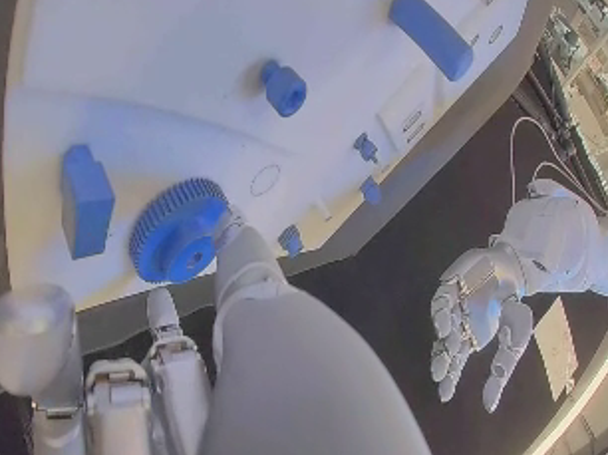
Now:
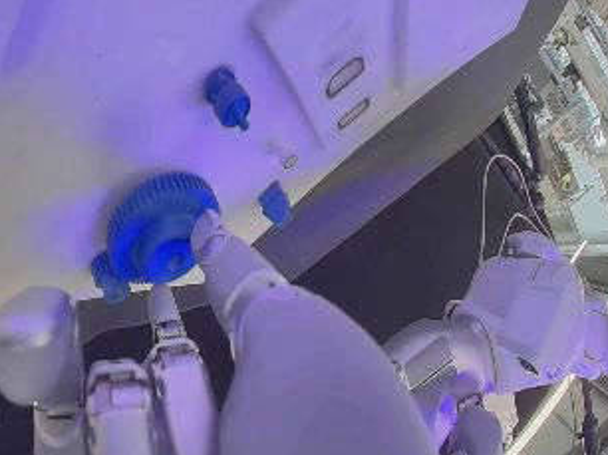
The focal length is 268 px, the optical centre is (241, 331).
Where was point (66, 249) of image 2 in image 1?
[277, 225]
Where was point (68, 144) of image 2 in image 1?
[305, 172]
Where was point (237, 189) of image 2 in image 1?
[352, 185]
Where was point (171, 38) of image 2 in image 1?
[352, 128]
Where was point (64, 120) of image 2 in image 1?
[309, 163]
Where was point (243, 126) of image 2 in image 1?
[375, 161]
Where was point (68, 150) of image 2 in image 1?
[304, 175]
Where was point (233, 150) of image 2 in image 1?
[356, 165]
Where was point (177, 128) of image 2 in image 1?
[340, 161]
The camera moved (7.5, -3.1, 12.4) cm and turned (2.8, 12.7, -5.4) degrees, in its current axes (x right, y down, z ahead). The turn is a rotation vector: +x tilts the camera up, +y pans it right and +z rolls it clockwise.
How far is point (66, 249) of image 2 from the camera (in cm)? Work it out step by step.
Same point in image 1: (277, 225)
Lens distortion: too large to triangulate
Estimated depth ≈ 11.7 cm
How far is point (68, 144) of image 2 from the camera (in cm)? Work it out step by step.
Same point in image 1: (305, 172)
Lens distortion: too large to triangulate
Estimated depth ≈ 7.4 cm
